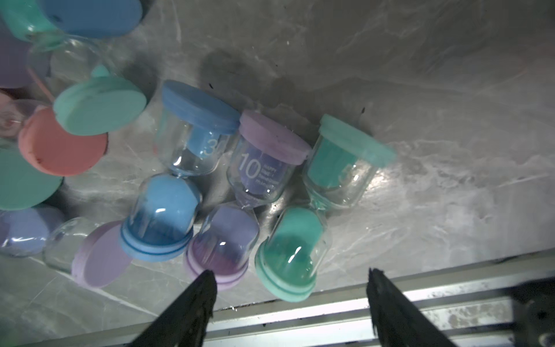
fingers to the teal hourglass at (295, 240) how far
~31mm

